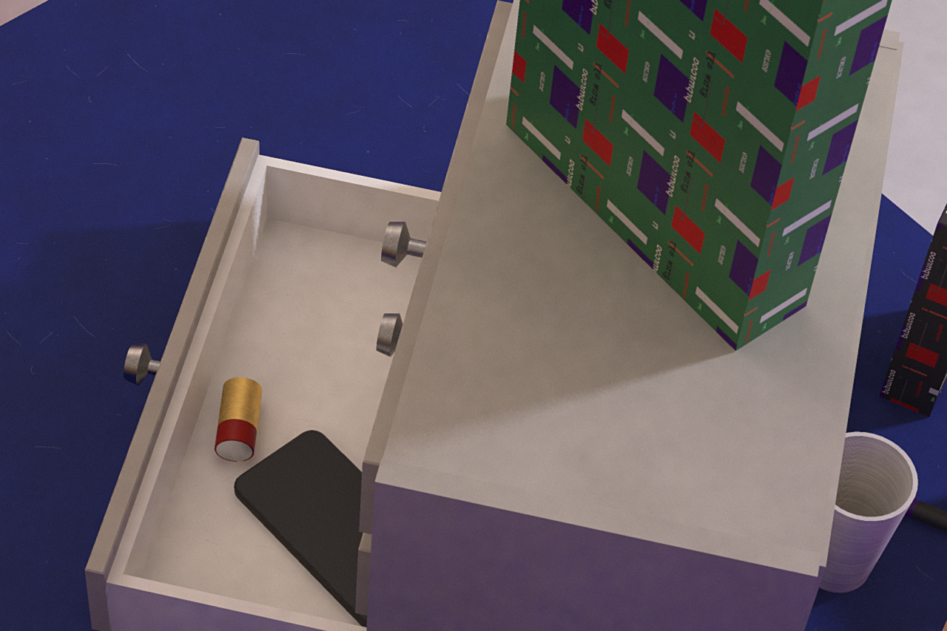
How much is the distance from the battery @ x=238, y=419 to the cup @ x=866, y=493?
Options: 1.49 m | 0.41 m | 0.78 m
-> 0.41 m
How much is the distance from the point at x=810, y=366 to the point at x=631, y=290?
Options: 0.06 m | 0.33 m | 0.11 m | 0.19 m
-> 0.11 m
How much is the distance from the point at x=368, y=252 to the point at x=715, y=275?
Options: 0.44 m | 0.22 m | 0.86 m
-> 0.44 m
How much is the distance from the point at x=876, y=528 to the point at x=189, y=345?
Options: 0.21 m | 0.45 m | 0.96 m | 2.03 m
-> 0.45 m
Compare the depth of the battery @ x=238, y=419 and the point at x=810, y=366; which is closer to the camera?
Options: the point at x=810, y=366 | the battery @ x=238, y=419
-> the point at x=810, y=366
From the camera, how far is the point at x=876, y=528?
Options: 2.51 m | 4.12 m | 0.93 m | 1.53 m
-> 1.53 m
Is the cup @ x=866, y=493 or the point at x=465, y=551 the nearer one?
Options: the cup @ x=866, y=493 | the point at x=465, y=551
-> the point at x=465, y=551
